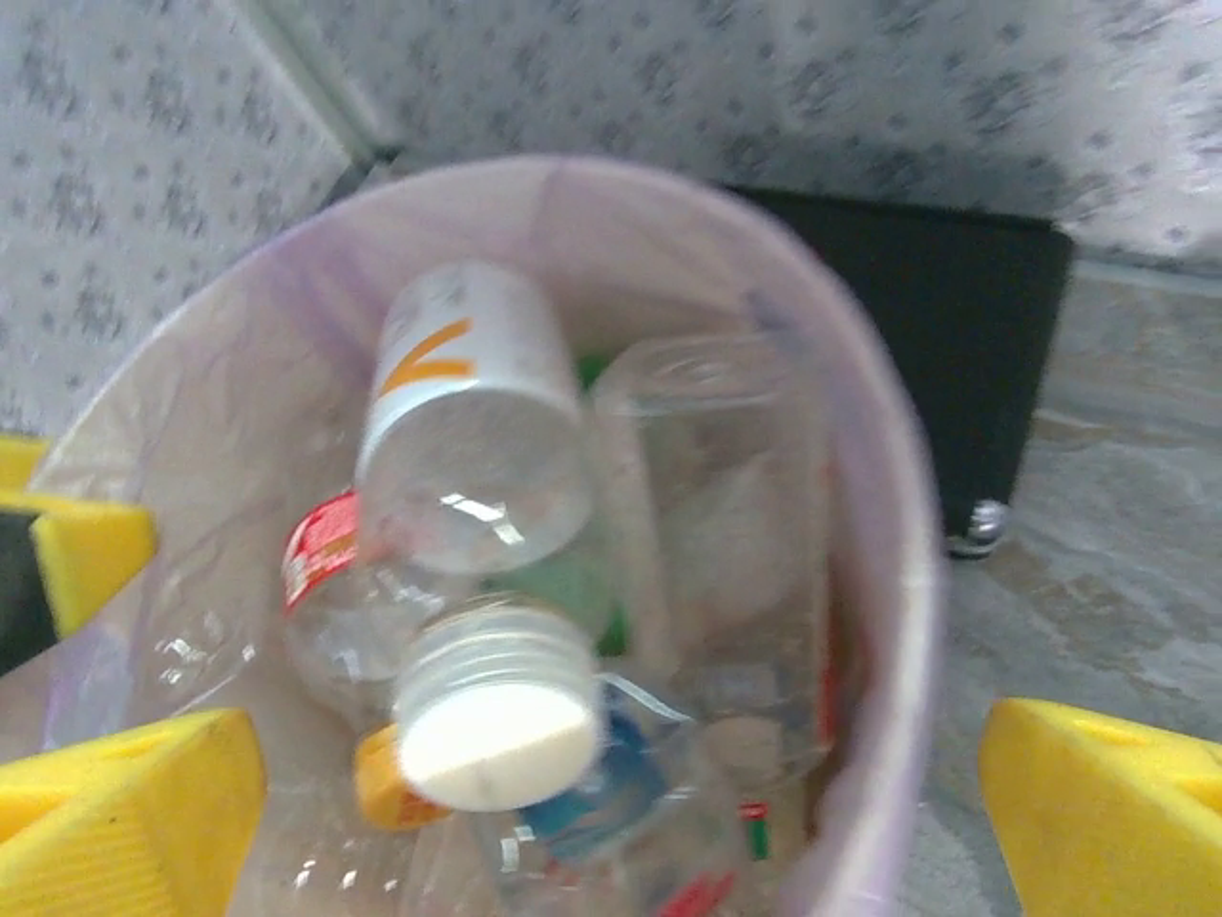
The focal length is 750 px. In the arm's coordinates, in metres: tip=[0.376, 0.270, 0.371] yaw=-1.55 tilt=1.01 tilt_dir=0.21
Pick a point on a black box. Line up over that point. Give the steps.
Black box: pixel (917, 325)
Spot straight below the gripper: (818, 858)
Gap right in the image ≈ 0.101 m
Gap up in the image ≈ 0.266 m
Image right, in the arm's axes = (cos(yaw), sin(yaw)) = (cos(-1.55), sin(-1.55)) = (0.021, -1.000)
Image up, in the arm's axes = (-sin(yaw), cos(yaw)) = (1.000, 0.021)
Move = gap right × image right + gap up × image up = 0.101 × (0.021, -1.000) + 0.266 × (1.000, 0.021) = (0.268, -0.095) m
Goal = tip + move = (0.376, 0.270) + (0.268, -0.095) = (0.644, 0.175) m
Distance to move = √(0.268² + (-0.095)²) = 0.284 m
Lined up before the move (within 0.02 m)? 0.284 ≥ 0.02, so no
